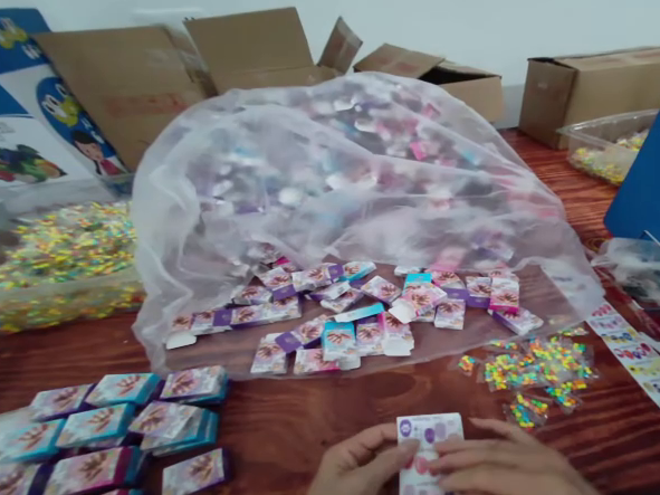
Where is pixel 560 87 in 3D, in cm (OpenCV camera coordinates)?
(58.6, -54.9, 81.4)

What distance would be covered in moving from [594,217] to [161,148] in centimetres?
82.7

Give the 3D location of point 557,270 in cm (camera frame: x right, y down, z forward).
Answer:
(37.0, 4.7, 50.2)

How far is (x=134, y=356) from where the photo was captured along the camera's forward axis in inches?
23.13

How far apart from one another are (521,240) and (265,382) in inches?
19.16

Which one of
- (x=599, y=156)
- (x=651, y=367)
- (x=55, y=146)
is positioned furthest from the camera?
(x=55, y=146)

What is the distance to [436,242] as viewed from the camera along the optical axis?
0.535 m

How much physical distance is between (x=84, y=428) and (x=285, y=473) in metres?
0.226

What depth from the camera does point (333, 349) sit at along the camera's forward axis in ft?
1.503

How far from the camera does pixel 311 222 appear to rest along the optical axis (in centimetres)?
71.4

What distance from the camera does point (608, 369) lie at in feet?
1.183

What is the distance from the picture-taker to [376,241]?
2.077 feet

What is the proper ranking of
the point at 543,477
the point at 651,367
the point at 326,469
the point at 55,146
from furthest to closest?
1. the point at 55,146
2. the point at 651,367
3. the point at 326,469
4. the point at 543,477

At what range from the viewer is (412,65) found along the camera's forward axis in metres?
0.823

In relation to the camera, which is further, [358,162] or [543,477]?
[358,162]

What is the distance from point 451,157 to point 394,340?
514mm

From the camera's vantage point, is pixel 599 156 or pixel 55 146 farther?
pixel 55 146

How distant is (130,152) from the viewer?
103.3 centimetres

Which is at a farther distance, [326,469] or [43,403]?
[43,403]

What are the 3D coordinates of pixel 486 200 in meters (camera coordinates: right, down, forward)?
(0.309, -0.126, 0.650)

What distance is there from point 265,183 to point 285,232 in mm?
124

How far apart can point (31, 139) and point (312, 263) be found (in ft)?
2.163

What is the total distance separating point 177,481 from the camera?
0.389 meters
